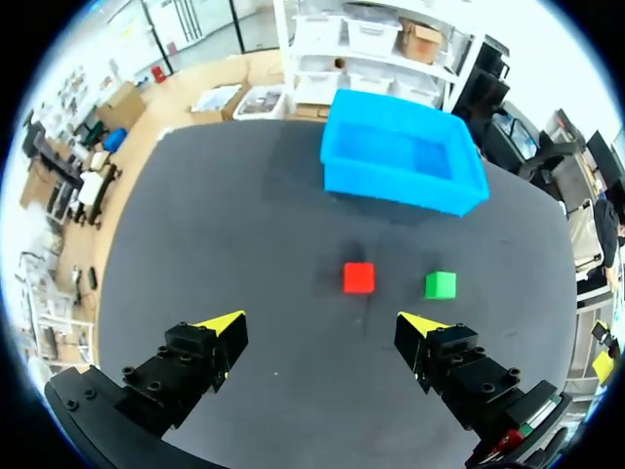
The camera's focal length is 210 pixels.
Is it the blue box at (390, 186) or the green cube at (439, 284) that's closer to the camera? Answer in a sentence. That would be the green cube.
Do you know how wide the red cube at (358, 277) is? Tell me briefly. Approximately 3.4 cm.
